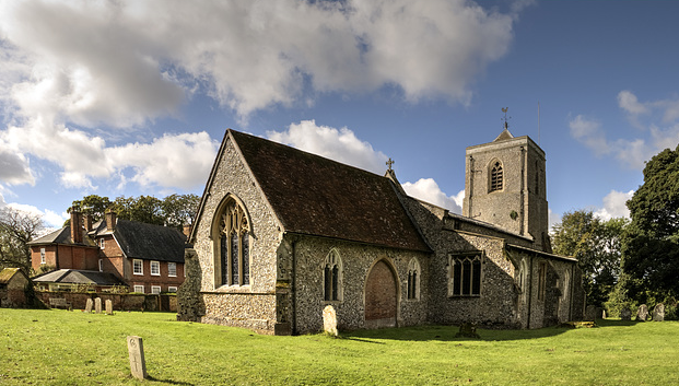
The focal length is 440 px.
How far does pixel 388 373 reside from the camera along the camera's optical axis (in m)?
10.8

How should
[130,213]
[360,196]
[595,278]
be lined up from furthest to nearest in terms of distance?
[130,213] > [595,278] > [360,196]

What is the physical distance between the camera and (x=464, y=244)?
2538cm

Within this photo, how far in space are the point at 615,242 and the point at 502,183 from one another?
61.4ft

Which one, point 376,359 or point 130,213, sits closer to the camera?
point 376,359

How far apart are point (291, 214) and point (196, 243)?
639 centimetres

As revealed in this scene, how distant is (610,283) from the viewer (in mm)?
47239

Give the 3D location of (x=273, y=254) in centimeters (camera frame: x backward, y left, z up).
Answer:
(-1918, 283, -265)

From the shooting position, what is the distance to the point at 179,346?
1383 cm

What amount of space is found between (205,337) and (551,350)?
12241 mm

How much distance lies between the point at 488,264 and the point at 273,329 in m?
12.8

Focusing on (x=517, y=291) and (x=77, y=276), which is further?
(x=77, y=276)

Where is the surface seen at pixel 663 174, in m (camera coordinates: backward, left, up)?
(-32.85, -24.06, 1.38)

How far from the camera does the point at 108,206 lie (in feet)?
208

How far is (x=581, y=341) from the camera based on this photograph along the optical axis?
1806cm

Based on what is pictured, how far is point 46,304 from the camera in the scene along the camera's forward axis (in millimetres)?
25156

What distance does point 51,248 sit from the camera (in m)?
41.7

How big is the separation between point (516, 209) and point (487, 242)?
21132 mm

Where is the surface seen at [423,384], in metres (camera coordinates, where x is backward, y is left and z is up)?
(-9.77, -1.85, -4.21)

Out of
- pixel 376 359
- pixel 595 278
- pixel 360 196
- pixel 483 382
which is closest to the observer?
pixel 483 382

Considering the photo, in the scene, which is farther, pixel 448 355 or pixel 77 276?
pixel 77 276

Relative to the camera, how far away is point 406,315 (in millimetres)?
24298

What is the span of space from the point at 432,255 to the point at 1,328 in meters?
20.4
